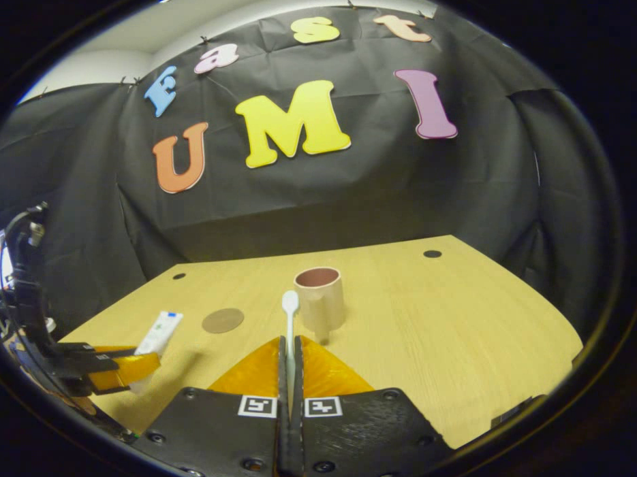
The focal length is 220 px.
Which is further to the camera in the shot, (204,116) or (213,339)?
(204,116)

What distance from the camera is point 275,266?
0.658m

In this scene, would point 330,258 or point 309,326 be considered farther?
point 330,258

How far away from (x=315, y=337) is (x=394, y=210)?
507 millimetres

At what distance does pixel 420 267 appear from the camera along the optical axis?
1.666 ft

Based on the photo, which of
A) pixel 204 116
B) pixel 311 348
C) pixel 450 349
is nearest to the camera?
pixel 311 348

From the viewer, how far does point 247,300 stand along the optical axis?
0.468 meters

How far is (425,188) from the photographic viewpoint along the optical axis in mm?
618

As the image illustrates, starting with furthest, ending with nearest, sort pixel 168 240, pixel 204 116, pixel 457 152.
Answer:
1. pixel 168 240
2. pixel 204 116
3. pixel 457 152

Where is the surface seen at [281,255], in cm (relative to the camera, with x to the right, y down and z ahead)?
(-12.9, 6.7, 74.4)

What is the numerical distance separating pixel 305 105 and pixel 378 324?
2.383 ft

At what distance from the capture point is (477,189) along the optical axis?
575mm

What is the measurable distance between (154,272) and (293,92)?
995 millimetres

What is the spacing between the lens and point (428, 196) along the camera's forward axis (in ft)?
2.056

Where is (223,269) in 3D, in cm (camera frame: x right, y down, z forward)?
(-31.9, 12.0, 68.0)

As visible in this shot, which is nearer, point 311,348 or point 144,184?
point 311,348

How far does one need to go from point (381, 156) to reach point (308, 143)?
233 millimetres

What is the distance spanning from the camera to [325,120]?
23.69 inches

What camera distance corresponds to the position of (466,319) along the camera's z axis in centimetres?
28.9

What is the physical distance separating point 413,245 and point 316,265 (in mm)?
316

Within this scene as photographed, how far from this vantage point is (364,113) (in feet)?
1.878

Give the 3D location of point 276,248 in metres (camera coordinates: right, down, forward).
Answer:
(-0.148, 0.038, 0.754)

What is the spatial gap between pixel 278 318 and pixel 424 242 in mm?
527
